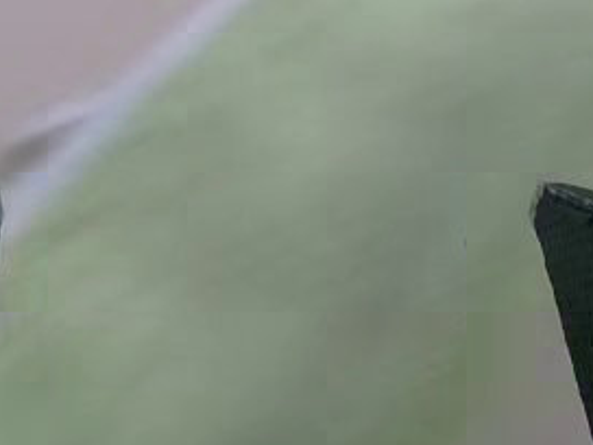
1. Is point [260, 313] farther from the camera than point [46, 155]? (Y/N)
N
2. Is point [269, 249] farther from the camera than point [589, 230]? (Y/N)
Y
3. Is point [134, 417] farther from the camera than point [230, 249]? (Y/N)
N
4. In this picture, how far from the camera is point [404, 402]? Spell it out.
seventeen centimetres
5. Tell me the distance between point [589, 230] and point [269, 249]. Spell it out.
eleven centimetres
